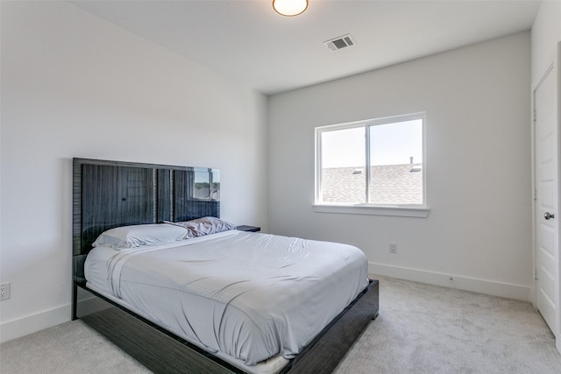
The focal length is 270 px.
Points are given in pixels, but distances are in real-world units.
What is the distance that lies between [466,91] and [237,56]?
8.36 ft

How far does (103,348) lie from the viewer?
73.3 inches

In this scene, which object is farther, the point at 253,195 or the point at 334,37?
the point at 253,195

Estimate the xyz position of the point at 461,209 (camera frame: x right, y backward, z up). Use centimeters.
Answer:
(197, -297, -25)

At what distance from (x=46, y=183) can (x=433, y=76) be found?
3917mm

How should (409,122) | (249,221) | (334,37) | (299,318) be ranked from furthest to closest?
(249,221) → (409,122) → (334,37) → (299,318)

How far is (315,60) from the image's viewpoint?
3242mm

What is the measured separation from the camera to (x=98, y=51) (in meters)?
2.46

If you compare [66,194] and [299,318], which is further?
[66,194]

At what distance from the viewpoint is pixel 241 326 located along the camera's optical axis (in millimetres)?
1221

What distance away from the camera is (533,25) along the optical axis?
8.30ft

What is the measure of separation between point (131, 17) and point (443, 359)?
361 cm

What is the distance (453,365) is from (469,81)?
8.92ft

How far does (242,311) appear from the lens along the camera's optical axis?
4.08ft

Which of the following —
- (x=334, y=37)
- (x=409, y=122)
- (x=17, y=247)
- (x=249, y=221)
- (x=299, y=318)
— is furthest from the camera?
(x=249, y=221)

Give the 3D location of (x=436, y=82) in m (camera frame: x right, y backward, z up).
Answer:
(1.77, -3.10, 1.18)

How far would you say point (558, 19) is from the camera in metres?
1.87

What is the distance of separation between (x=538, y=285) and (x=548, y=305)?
0.36 meters

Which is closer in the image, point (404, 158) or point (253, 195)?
point (404, 158)

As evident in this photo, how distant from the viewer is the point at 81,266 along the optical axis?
2312 mm

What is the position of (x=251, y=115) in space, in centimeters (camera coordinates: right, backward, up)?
(-45, -417, 110)

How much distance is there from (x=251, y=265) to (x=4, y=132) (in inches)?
79.1

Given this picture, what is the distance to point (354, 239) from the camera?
3.65 meters
